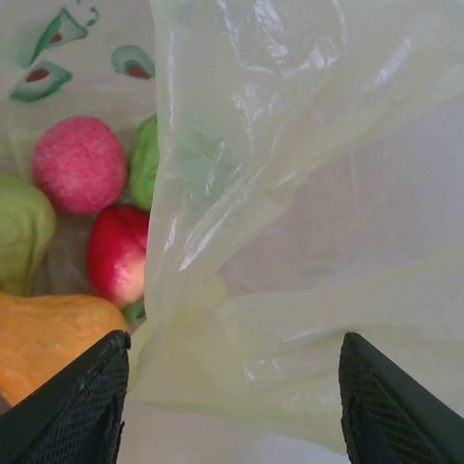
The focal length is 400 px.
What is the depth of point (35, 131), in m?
0.278
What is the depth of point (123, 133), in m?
0.304
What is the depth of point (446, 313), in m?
0.302
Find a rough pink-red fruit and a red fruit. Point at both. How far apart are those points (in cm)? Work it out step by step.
Rough pink-red fruit: at (79, 157), depth ≈ 23.3 cm
Red fruit: at (119, 232), depth ≈ 24.8 cm
Gap in the image plane ≈ 4.8 cm
Depth gap = 24.8 − 23.3 = 1.5 cm
Distance = √(gap in the image plane² + depth gap²) = √(4.8² + 1.5²) = 5.0 cm
